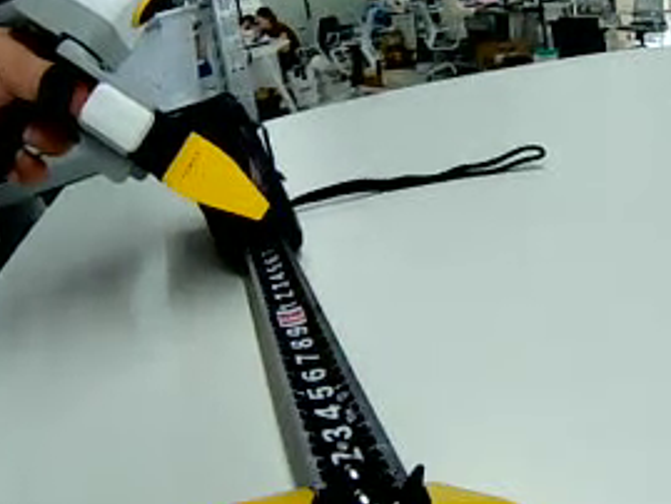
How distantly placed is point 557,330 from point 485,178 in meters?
0.172

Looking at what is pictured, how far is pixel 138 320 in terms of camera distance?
0.248 meters

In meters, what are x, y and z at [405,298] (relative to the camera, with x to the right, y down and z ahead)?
(0.029, 0.019, 0.219)

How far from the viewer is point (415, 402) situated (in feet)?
0.528

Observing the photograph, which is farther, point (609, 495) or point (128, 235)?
point (128, 235)

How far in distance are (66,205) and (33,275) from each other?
198 mm

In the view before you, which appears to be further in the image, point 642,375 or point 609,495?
point 642,375

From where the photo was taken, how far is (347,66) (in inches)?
184.78

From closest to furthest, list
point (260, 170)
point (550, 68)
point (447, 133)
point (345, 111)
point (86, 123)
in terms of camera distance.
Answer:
point (86, 123), point (260, 170), point (447, 133), point (345, 111), point (550, 68)

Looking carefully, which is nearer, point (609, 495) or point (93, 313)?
point (609, 495)

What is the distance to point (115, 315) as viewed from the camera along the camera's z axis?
25.8 cm

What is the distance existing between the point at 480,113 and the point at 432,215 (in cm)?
25.8

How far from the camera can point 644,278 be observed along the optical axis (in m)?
0.191

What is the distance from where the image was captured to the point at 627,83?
0.538 metres

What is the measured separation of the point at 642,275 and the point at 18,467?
0.259m

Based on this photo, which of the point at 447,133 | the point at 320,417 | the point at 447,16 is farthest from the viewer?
the point at 447,16

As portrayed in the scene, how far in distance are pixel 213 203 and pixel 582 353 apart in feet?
0.555

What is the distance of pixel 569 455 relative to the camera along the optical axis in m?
0.126

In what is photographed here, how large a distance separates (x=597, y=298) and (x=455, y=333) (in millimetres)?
59

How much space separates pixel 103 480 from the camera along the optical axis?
152 millimetres

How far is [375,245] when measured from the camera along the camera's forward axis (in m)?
0.273

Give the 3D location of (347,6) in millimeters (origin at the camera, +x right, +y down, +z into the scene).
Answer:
(109, -2843, 5636)

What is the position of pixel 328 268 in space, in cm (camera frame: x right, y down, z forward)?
(-0.4, 0.8, 26.0)
